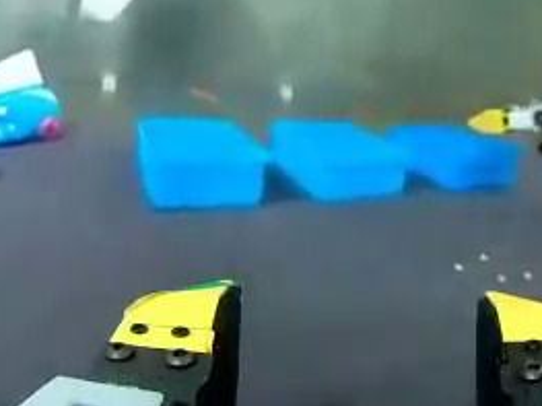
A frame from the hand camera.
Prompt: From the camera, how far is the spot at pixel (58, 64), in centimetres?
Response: approx. 57.9 cm

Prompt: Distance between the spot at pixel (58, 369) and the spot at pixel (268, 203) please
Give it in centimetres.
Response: approx. 28.6 cm

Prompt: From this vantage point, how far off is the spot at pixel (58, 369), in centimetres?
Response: approx. 19.3 cm

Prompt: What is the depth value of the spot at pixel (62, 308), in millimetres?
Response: approx. 241 mm

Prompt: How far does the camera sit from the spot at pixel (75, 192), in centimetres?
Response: approx. 40.6 cm

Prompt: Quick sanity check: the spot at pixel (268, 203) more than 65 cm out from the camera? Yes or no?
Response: no

